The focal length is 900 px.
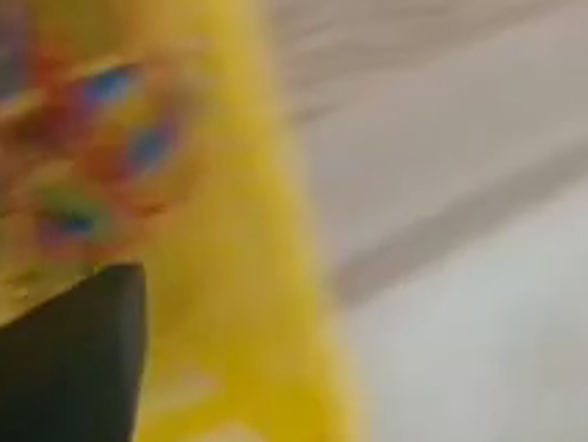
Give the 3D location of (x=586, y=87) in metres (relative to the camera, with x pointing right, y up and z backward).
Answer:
(0.091, 0.042, -0.273)

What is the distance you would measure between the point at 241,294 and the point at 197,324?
0.83 inches

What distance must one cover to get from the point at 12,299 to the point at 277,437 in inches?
2.57

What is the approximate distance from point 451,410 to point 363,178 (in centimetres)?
8.8

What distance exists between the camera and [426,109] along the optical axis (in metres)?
0.249

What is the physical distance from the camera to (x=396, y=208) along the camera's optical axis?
255mm

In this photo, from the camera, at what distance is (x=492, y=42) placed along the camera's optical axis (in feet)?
0.828

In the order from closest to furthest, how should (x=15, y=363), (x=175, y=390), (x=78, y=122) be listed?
(x=15, y=363) → (x=78, y=122) → (x=175, y=390)

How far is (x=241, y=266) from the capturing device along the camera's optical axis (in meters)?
0.201

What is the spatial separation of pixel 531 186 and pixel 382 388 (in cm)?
7.7

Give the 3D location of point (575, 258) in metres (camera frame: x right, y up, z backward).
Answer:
(0.093, -0.012, -0.293)

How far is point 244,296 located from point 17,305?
0.162 ft

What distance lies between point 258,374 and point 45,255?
5.9 centimetres

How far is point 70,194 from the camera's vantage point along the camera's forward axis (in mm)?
183

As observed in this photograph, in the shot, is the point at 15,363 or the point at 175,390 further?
the point at 175,390

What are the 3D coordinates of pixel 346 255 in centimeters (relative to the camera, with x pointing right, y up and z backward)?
(1.5, -0.9, -25.3)

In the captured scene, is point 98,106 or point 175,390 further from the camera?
point 175,390

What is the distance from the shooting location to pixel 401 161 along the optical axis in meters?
0.251

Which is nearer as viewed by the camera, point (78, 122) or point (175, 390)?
point (78, 122)

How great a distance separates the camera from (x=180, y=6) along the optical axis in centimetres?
16.7

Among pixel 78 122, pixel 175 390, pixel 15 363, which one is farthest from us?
pixel 175 390

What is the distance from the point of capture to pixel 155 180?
19.2 cm

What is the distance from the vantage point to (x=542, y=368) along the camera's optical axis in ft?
0.989
